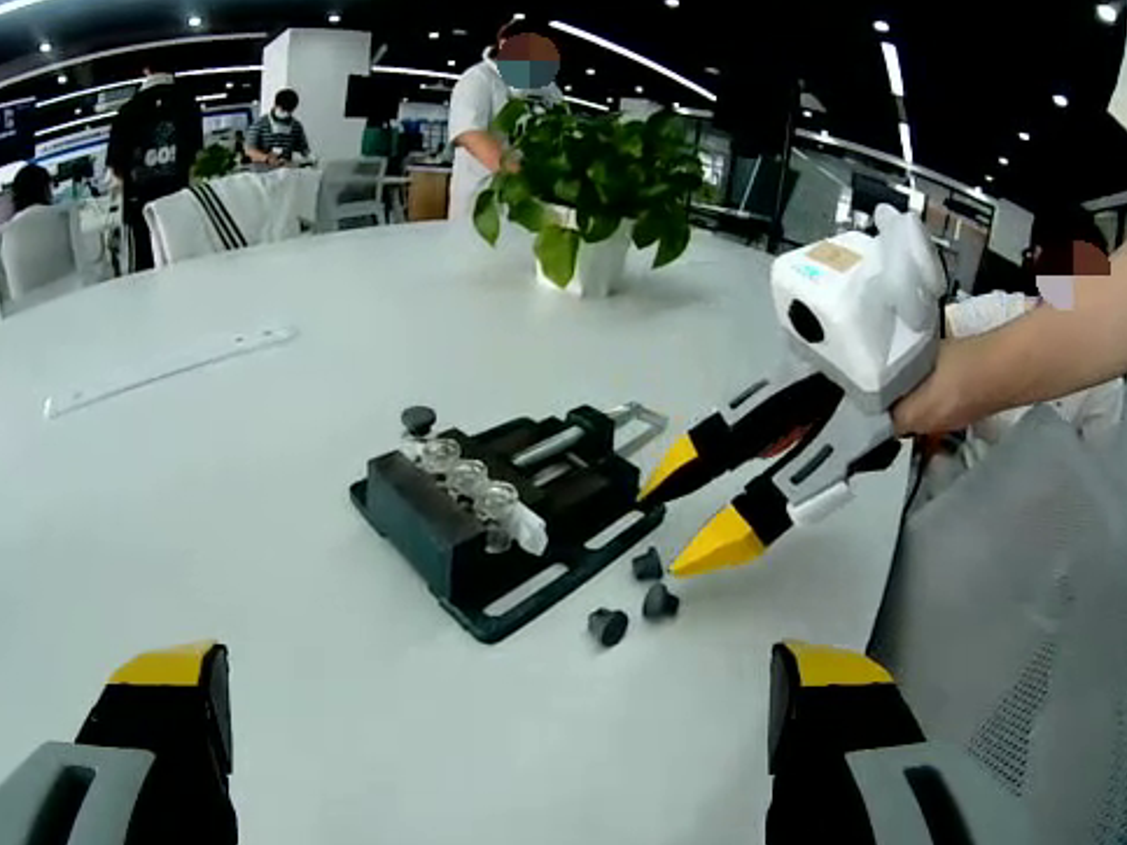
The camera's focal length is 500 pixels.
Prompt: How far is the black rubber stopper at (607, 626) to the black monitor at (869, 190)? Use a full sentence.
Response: The real-world distance between the black rubber stopper at (607, 626) and the black monitor at (869, 190) is approximately 202.0 in.

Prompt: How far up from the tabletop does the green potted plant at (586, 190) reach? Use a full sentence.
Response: In this pose, the height of the green potted plant at (586, 190) is 10.1 in.

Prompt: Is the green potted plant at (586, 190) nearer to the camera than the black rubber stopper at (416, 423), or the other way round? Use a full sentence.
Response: Weighing the black rubber stopper at (416, 423) against the green potted plant at (586, 190) for camera distance, the nearer is the black rubber stopper.

